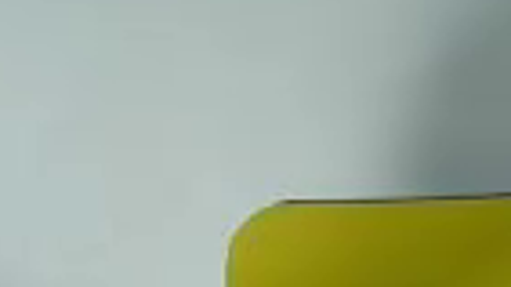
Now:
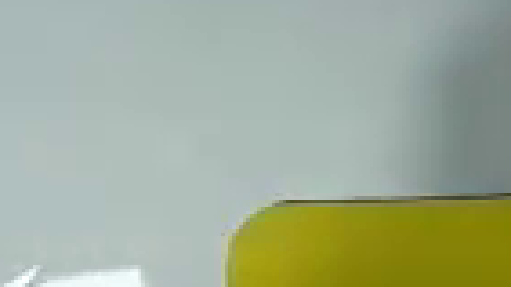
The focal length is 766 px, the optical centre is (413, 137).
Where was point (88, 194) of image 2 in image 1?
out of view
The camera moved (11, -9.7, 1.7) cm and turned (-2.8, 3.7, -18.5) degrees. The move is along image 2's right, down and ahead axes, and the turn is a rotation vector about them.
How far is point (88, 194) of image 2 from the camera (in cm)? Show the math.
In image 1: out of view, so can't triangulate
Depth by eye ≈ 18.4 cm
